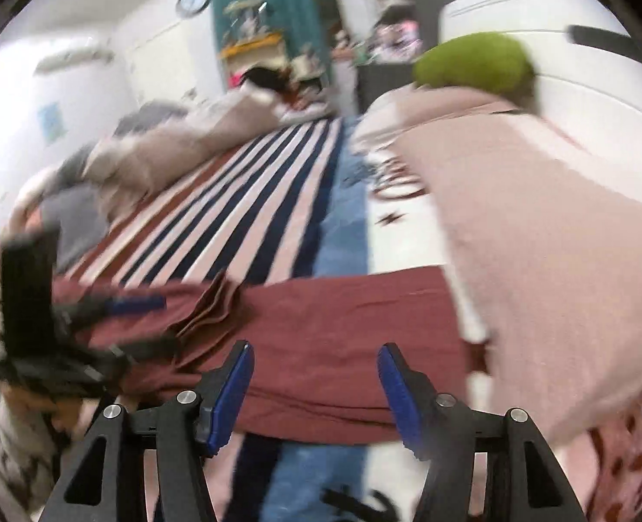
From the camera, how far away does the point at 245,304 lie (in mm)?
268

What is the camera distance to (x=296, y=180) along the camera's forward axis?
1.894 ft

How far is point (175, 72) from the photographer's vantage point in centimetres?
222.0

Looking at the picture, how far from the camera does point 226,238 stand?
42.7 centimetres

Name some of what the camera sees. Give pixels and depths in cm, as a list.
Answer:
- pants (341, 330): 22.5 cm
- beige quilt (536, 244): 17.8 cm

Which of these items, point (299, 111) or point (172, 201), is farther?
point (299, 111)

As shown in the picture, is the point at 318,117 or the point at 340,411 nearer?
the point at 340,411

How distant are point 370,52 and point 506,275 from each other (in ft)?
5.20

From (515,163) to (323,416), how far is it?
42.4 centimetres

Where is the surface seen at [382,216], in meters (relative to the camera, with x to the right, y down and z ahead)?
(0.093, -0.068, 0.393)

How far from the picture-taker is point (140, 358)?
0.14 meters

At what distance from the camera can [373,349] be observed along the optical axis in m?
0.20

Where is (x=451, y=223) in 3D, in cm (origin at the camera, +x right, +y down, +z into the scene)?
(16.4, -4.9, 30.3)

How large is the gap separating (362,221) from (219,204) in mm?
343

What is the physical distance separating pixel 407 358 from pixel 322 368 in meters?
0.07

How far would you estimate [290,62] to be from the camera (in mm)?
2089

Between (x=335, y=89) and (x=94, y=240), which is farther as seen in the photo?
(x=335, y=89)

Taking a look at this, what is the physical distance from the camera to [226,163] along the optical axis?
848mm
